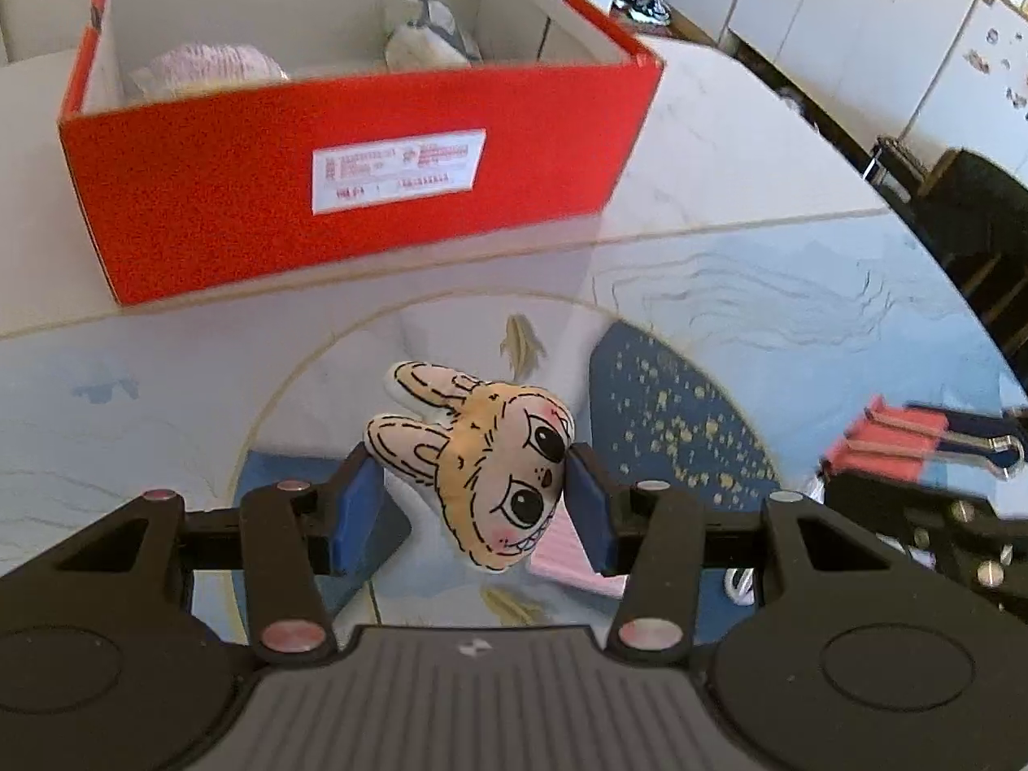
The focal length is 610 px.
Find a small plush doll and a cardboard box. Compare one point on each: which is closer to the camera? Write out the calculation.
Small plush doll: at (494, 450), depth ≈ 14.0 cm
Cardboard box: at (350, 159), depth ≈ 25.1 cm
Compare the depths: 14.0 < 25.1
Closer to the camera: small plush doll
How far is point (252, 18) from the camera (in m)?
0.367
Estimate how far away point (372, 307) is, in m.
0.289
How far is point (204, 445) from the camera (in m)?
0.228
